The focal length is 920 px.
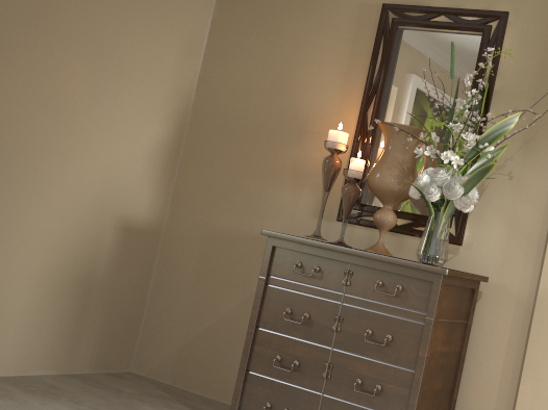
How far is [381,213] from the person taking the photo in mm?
3683

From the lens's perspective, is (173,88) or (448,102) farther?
(173,88)

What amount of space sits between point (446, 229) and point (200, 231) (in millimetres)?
1465

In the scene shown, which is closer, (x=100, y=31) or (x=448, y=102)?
(x=448, y=102)

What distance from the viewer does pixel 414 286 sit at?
3350 millimetres

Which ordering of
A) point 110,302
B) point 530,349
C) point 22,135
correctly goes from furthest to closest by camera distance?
point 110,302
point 22,135
point 530,349

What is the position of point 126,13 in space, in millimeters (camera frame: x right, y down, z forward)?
(-648, -853, 4157)

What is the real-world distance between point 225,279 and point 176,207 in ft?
1.55

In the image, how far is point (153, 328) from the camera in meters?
4.56

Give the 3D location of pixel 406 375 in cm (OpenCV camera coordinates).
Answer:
(48, 61, 332)

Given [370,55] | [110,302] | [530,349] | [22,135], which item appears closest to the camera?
[530,349]

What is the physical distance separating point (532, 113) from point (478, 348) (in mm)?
969

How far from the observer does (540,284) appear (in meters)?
3.47

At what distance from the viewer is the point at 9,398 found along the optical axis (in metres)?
3.61

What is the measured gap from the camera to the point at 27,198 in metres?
3.89

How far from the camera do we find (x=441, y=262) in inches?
134

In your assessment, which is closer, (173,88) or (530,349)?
(530,349)

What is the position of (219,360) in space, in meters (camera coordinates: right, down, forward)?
(-0.25, 0.71, 4.32)

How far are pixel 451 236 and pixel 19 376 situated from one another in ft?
6.22

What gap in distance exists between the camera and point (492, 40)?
3.75m

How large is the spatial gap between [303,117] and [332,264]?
0.95 meters

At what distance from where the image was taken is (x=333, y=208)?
4.09 m

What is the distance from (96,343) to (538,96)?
89.7 inches
